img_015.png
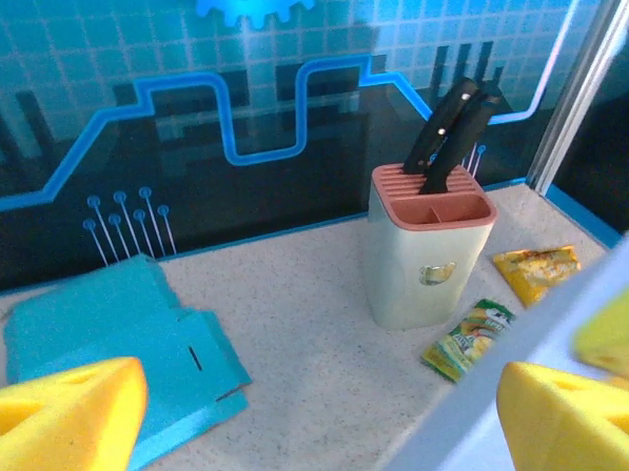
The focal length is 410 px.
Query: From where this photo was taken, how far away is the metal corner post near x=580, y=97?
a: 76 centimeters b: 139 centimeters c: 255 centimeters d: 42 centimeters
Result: a
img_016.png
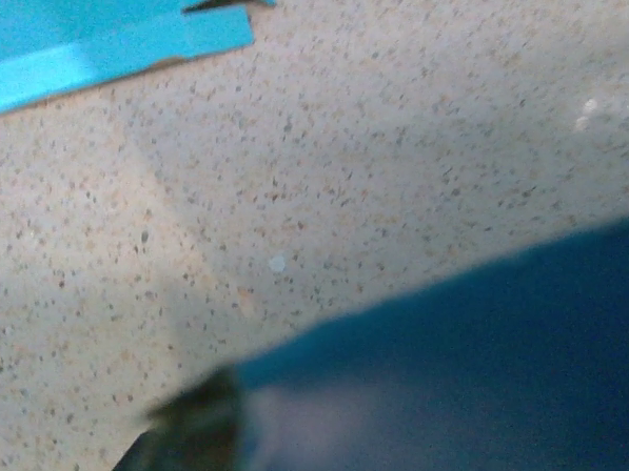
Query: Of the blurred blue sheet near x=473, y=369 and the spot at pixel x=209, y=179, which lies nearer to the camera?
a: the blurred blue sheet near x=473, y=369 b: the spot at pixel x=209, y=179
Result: a
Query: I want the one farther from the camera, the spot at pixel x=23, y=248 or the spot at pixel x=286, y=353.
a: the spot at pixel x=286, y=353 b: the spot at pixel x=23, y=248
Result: b
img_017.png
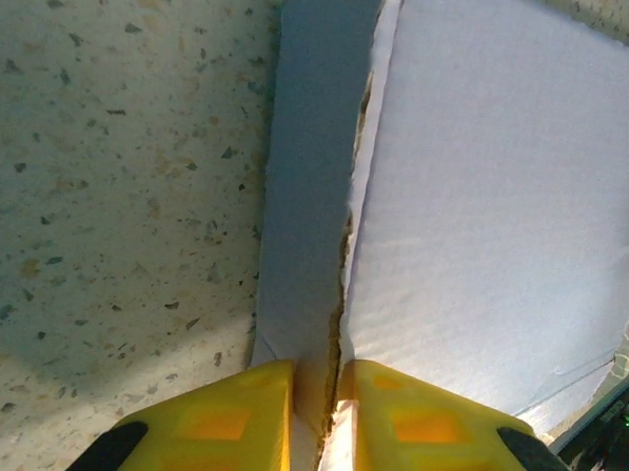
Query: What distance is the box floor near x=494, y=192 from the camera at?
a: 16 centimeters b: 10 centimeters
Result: b
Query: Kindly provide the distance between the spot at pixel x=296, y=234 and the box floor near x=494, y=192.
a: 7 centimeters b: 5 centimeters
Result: b
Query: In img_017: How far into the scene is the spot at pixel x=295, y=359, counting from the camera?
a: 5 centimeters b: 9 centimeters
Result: b
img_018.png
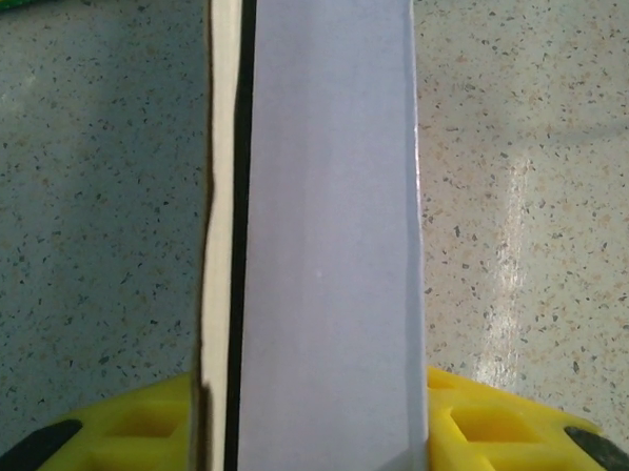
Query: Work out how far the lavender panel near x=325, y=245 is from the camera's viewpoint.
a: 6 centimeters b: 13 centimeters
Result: a
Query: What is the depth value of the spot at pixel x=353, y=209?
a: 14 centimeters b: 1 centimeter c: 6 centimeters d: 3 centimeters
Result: c
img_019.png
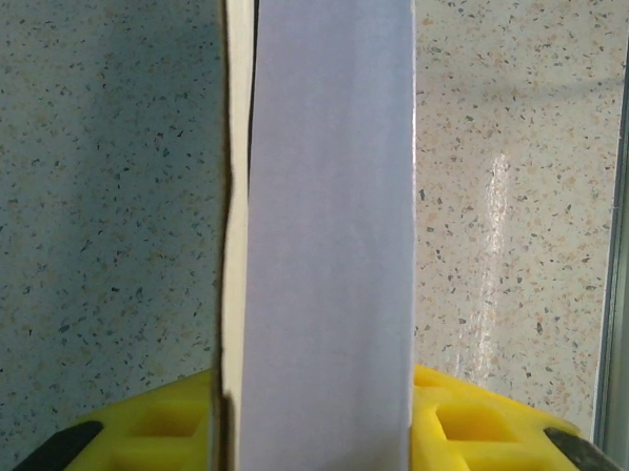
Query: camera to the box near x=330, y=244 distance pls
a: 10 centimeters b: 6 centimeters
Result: b
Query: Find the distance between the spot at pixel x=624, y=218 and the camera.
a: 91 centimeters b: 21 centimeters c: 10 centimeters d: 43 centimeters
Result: b
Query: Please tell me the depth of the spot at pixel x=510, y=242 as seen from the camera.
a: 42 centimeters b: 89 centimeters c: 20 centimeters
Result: c
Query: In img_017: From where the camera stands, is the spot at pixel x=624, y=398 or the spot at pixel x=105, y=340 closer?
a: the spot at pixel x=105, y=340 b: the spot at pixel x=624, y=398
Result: a
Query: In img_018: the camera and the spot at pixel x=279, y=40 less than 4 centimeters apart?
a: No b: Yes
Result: a
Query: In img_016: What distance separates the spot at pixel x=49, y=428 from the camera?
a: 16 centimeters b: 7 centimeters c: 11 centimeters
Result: a
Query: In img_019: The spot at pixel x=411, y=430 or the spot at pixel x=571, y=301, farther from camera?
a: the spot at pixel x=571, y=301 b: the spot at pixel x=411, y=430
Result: a
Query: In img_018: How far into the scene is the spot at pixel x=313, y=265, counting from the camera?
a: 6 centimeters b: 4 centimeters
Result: a
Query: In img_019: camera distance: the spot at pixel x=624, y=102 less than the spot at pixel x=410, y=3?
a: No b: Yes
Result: a
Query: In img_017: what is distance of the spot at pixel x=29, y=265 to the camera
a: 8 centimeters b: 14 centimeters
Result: a
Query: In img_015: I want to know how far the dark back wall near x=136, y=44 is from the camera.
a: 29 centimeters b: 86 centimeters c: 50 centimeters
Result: c
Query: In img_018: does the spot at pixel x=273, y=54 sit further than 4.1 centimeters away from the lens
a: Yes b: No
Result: a
